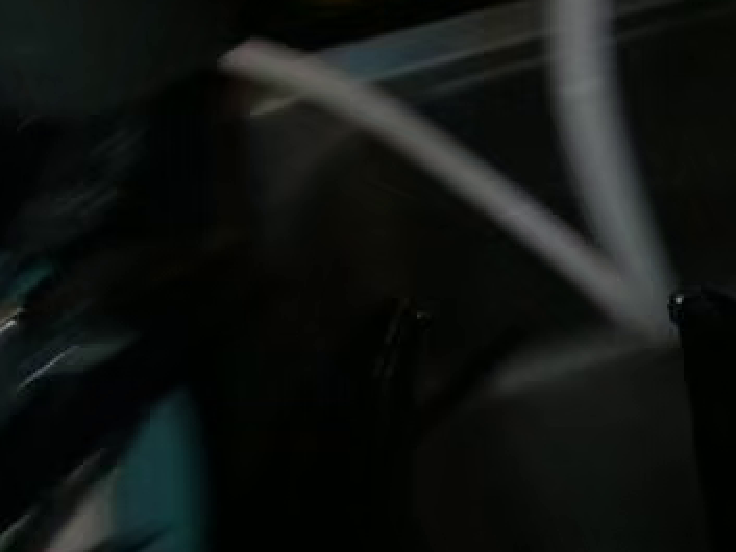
Seen from the camera, of the spot at x=74, y=496 and the spot at x=90, y=296 the further one is the spot at x=90, y=296.
Seen from the camera, of the spot at x=290, y=219 and the spot at x=99, y=259 the further one is the spot at x=290, y=219.
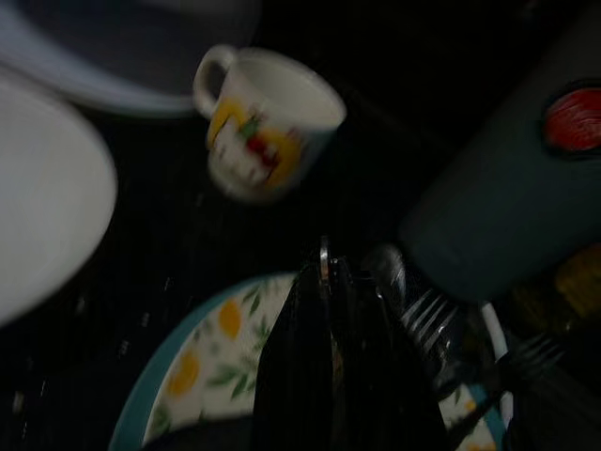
Seen from the camera, of the spot at x=39, y=74 and the spot at x=172, y=307 the further one is the spot at x=39, y=74.
Seen from the camera, of the spot at x=103, y=85 and the spot at x=45, y=405 the further one is the spot at x=103, y=85.
